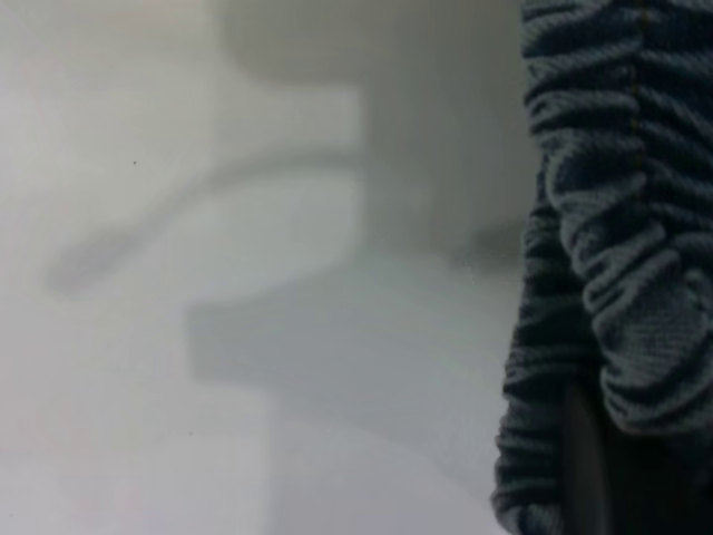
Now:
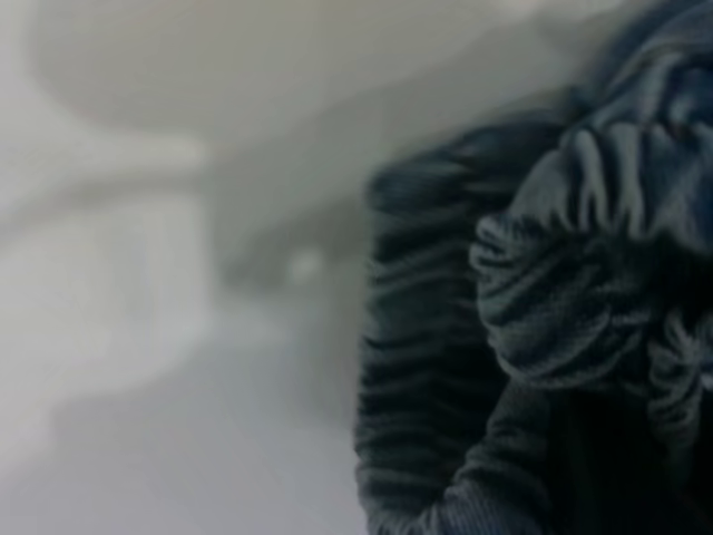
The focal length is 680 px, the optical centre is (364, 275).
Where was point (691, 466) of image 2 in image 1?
on the gripper
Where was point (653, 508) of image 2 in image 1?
on the gripper
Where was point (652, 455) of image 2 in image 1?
on the gripper
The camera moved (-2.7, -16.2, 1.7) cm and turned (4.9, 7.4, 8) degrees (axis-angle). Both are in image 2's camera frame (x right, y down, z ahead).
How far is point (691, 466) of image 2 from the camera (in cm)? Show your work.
In image 1: it moves with the camera, so can't triangulate
Depth by eye ~ 9.7 cm
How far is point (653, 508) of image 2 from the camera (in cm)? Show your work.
In image 1: it moves with the camera, so can't triangulate
Depth by eye ~ 8.7 cm
